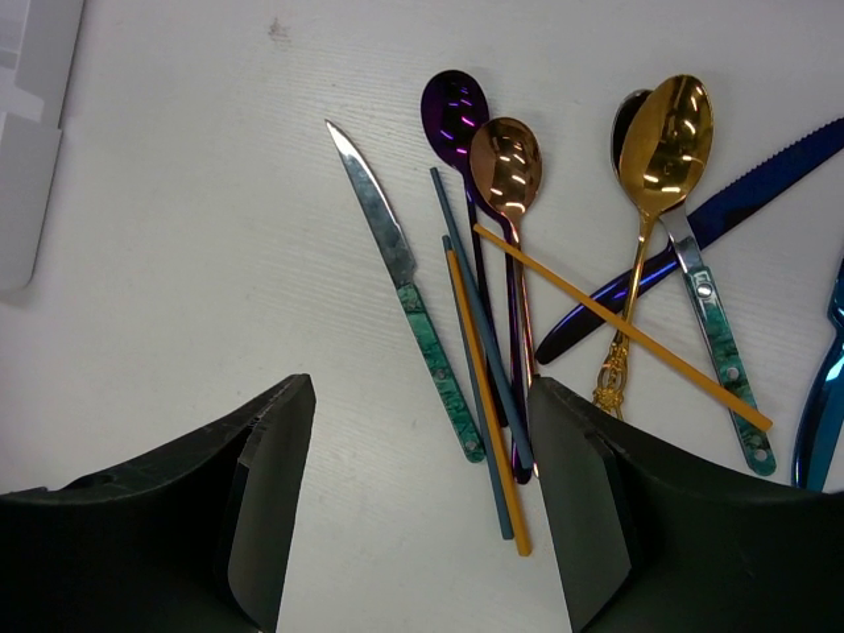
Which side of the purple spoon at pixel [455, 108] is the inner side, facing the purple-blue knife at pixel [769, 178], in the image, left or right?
right
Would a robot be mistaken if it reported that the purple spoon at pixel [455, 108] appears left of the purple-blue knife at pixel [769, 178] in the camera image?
no
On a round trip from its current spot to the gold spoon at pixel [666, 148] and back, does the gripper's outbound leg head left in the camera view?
no
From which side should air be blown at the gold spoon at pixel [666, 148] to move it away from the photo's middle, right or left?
left
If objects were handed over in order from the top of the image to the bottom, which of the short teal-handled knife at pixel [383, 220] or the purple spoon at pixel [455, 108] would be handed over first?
the purple spoon
